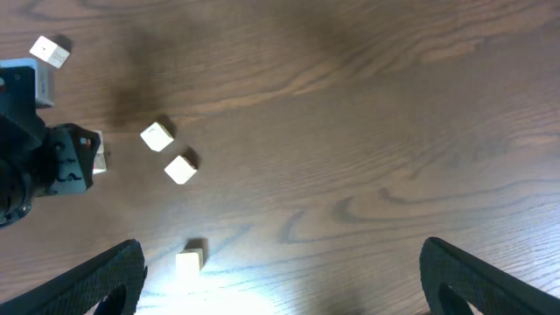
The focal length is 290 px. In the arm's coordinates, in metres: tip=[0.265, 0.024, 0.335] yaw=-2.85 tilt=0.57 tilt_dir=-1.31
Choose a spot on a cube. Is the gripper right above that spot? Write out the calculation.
Cube: pixel (156, 136)
Spot straight below the gripper: (273, 209)
Error right in the picture ≈ -0.174 m
Error up in the picture ≈ 0.106 m
Picture right, in the arm's axes = (cos(yaw), sin(yaw)) = (cos(-2.85), sin(-2.85)) = (-0.958, -0.287)
Picture up, in the arm's axes = (-sin(yaw), cos(yaw)) = (0.287, -0.958)
Move = error right * picture right + error up * picture up = -0.174 * (-0.958, -0.287) + 0.106 * (0.287, -0.958) = (0.197, -0.052) m
Target = tip + move = (0.265, 0.024) + (0.197, -0.052) = (0.462, -0.028) m
Length of the move = sqrt(0.197^2 + (-0.052)^2) = 0.204 m
Lined up (within 0.02 m)? 0.204 >= 0.02, so no
